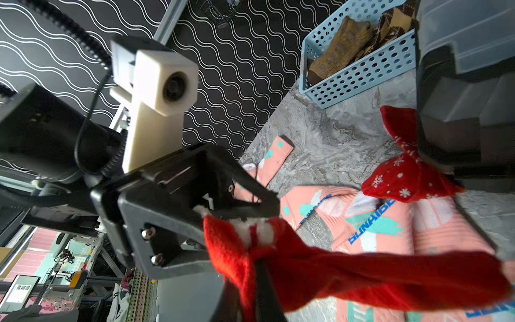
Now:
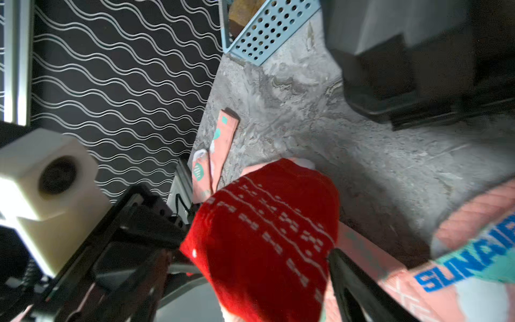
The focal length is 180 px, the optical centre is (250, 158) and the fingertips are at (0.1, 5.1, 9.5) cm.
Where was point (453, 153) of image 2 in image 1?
[502, 217]
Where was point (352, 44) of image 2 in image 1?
[443, 115]
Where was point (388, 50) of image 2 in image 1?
[466, 124]
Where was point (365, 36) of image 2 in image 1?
[454, 112]
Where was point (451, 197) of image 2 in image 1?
[498, 254]
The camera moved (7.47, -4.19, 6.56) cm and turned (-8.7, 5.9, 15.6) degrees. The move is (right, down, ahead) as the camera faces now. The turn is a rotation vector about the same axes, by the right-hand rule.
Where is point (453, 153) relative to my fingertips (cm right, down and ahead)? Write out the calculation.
Same point in image 1: (502, 217)
Lens distortion: small, but non-square pixels can throw off triangulation
Estimated depth ≈ 16.8 cm
Right of the camera = (x − centre x) × depth / focal length = (453 − 250) × 16.8 / 180 = 18.9 cm
Down from the camera = (y − centre y) × depth / focal length = (153 − 158) × 16.8 / 180 = -0.5 cm
From the fingertips = (right, down, depth) − fingertips = (18.9, -0.5, 16.8) − (0.1, 5.1, 9.5) = (18.8, -5.6, 7.3) cm
Would the fingertips close on that exact spot? no
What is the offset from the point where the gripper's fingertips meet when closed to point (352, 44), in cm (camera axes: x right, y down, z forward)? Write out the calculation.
Same point in image 1: (443, 115)
Lens distortion: small
Without the rotation = (443, 115) rotated by (8.7, -5.9, -15.6) degrees = (397, 43)
Parallax in x = 397 − 352 = 45 px
Pixels from centre = 397 − 250 = 147 px
Depth = (focal length × move right − pixels from centre × move ahead) / parallax = (180 × 7.47 − 147 × 6.56) / 45 = (1344.6 − 964.32) / 45 = 380.28 / 45 = 8.5 cm
Right of the camera ≈ 4.9 cm
Down from the camera ≈ -5.0 cm
From the fingertips = (right, down, depth) − fingertips = (4.9, -5.0, 8.5) − (0.1, 5.1, 9.5) = (4.8, -10.1, -1.0) cm
Would the fingertips close on that exact spot? no
